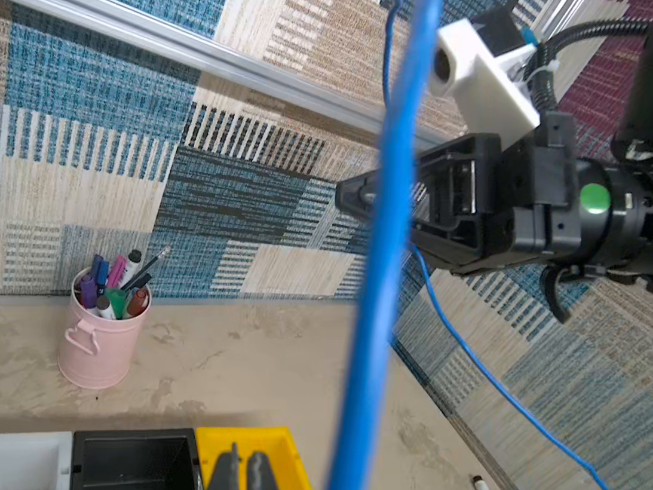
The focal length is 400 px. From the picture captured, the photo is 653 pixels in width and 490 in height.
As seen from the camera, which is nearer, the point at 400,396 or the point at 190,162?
the point at 190,162

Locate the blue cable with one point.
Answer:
(371,346)

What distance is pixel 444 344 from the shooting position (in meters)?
0.892

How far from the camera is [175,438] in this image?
1.273 ft

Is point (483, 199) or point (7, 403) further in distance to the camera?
point (7, 403)

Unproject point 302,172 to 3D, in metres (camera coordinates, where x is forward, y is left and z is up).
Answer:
(0.698, 0.050, 0.116)

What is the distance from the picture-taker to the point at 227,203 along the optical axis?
64.8 centimetres

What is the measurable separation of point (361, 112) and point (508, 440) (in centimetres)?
60.1

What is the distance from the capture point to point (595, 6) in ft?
2.467

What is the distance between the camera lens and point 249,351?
2.158 ft

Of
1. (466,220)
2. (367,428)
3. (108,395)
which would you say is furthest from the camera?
(108,395)

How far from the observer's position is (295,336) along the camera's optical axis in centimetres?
75.7

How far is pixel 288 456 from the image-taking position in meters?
0.460

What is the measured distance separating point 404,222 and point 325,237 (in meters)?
0.765

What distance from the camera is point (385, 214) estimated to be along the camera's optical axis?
6.4 centimetres

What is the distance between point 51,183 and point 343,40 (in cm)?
44.3

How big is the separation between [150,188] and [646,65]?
52.1 centimetres

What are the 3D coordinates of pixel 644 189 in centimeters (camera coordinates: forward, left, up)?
(24.9, -16.0, 2.7)
